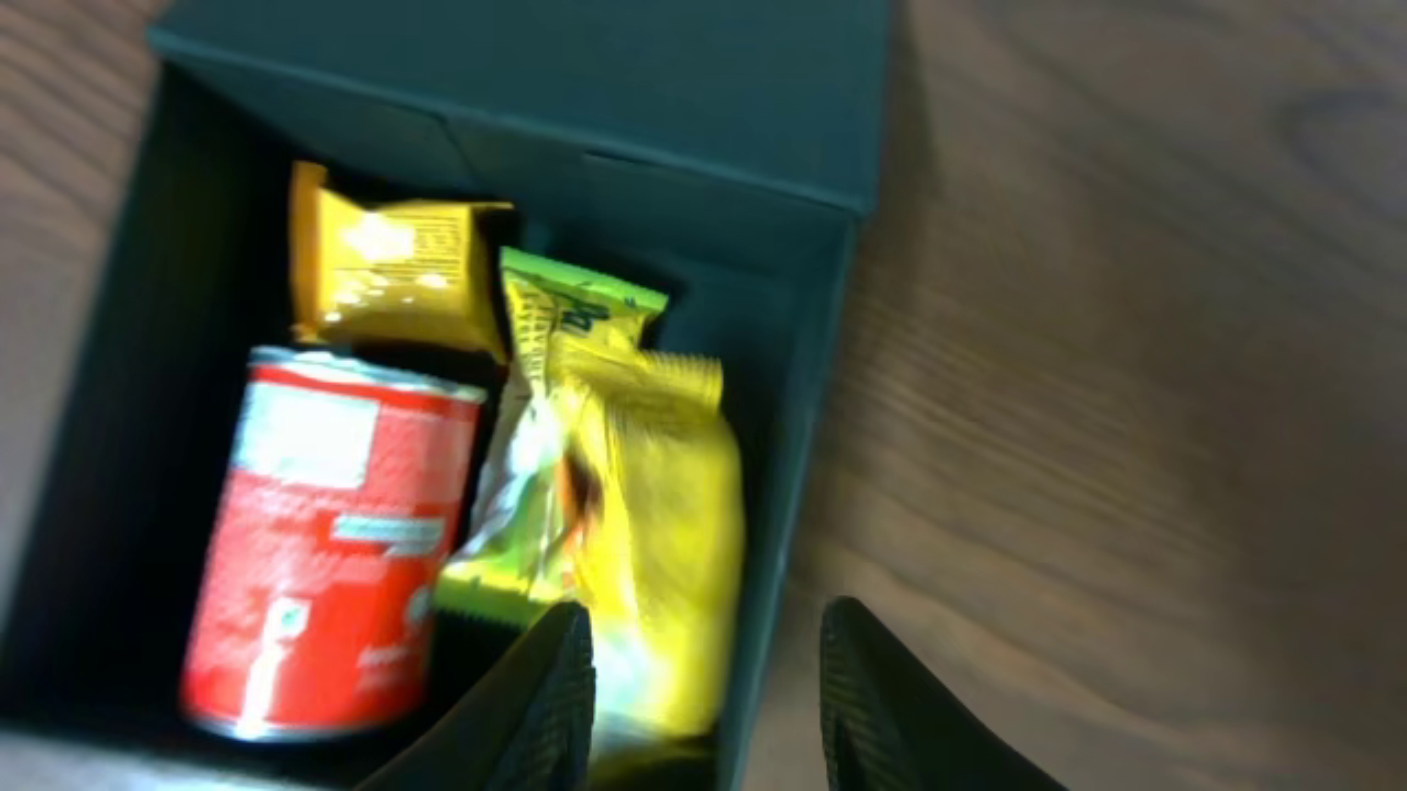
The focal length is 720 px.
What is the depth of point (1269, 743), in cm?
27.1
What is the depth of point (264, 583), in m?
0.188
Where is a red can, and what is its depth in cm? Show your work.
Position in the image: (348, 460)
Endpoints: (291, 739), (369, 365)
Size in the image = sqrt((369 - 291)^2 + (739 - 365)^2) = 382 px
Physical size ≈ 10.2 cm
Distance = focal length * physical size / size in the image = 720 * 10.2 / 382 = 19.2 cm
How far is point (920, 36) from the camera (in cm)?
28.2
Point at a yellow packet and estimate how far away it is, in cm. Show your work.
Position in the image: (392, 284)
Endpoints: (294, 251), (488, 272)
Size in the image = sqrt((488 - 294)^2 + (272 - 251)^2) = 195 px
Physical size ≈ 6.3 cm
Distance = focal length * physical size / size in the image = 720 * 6.3 / 195 = 23.3 cm
